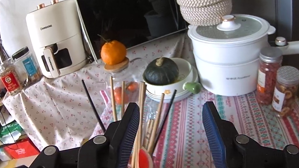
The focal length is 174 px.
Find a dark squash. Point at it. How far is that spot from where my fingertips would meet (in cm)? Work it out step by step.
Where the fingertips would meet: at (173, 106), depth ≈ 12.9 cm
Dark squash: at (161, 71), depth ≈ 49.1 cm
Forward = object depth - fingertip depth = 49.1 - 12.9 = 36.2 cm
Right of the fingertips ≈ -2.9 cm
Down from the fingertips ≈ -0.1 cm
Distance = √(forward² + right² + down²) = √(36.2² + (-2.9)² + (-0.1)²) = 36.3 cm
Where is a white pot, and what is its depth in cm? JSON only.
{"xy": [229, 56], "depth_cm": 39.9}
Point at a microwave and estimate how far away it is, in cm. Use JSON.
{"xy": [133, 14], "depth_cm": 60.7}
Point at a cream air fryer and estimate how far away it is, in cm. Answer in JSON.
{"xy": [55, 36], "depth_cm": 55.5}
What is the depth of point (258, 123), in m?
0.364
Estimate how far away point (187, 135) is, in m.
0.389
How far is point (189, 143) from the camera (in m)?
0.367
